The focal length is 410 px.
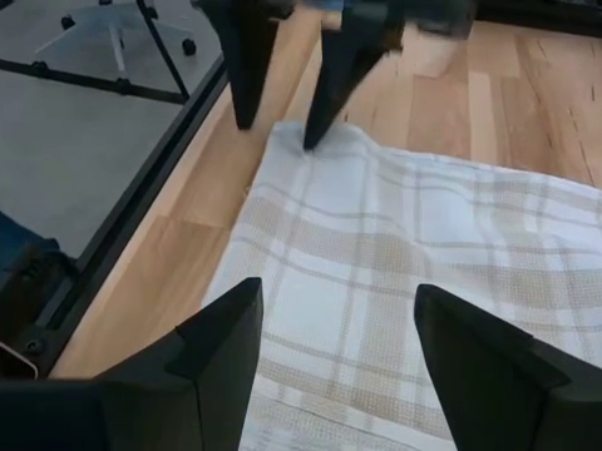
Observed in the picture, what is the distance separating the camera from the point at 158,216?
23.2cm

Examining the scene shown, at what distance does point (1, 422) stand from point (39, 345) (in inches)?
6.84

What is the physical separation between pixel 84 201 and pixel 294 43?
110.5 cm

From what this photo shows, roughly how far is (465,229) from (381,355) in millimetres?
93

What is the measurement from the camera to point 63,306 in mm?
196

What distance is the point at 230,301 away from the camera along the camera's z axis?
8.8 centimetres

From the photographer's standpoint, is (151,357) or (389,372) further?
(389,372)

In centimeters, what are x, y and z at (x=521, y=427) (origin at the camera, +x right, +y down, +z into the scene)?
(3.5, 3.2, 6.3)

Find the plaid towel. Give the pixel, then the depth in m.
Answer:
(452, 276), 0.212 m

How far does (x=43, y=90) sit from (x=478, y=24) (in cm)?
169.3

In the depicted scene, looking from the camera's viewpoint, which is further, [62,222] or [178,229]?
[62,222]

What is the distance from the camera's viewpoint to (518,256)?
0.221m

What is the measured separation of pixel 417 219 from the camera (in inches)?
9.27

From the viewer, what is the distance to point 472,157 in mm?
271

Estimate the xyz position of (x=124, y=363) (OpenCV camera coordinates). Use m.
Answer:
(-0.027, 0.021, 0.062)

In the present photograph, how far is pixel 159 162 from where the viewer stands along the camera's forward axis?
10.22 inches

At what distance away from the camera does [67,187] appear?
1.267 m

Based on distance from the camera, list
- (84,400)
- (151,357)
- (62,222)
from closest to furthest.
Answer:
(84,400) < (151,357) < (62,222)
